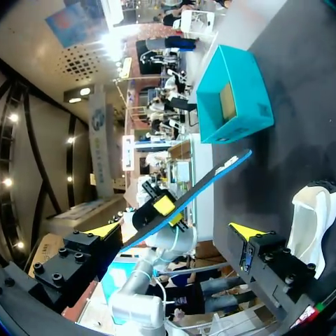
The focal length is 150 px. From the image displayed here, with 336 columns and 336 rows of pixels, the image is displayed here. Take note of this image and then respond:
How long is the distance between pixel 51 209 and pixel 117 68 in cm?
626.1

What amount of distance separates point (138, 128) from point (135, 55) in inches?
134.15

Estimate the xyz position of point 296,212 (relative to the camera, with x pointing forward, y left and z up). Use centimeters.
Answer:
(19.3, -24.6, -8.4)

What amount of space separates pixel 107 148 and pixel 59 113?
2.852m

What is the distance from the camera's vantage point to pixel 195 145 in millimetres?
1403

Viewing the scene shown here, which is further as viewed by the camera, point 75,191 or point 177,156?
point 75,191

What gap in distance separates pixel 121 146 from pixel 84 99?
2915mm

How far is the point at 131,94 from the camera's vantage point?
19.585 feet

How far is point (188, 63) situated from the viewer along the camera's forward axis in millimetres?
3856

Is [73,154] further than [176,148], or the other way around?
[73,154]

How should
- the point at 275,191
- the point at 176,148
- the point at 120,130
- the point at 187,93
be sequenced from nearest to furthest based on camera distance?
the point at 275,191 < the point at 176,148 < the point at 187,93 < the point at 120,130

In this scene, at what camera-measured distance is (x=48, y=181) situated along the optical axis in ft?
14.074

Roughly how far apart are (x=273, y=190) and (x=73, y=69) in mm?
7062

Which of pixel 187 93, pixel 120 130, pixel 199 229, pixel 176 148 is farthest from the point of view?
pixel 120 130

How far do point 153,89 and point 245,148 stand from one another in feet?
20.815

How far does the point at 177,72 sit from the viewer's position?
5043mm

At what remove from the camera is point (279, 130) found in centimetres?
32.8

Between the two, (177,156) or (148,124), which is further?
(148,124)

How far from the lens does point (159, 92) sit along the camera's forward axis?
5.765 meters

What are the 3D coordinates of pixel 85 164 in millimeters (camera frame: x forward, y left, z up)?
(6471, 4102, 179)

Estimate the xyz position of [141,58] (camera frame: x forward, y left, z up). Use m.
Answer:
(4.886, 1.158, 4.614)

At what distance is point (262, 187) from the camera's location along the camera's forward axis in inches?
16.80

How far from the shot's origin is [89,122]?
586.1 cm
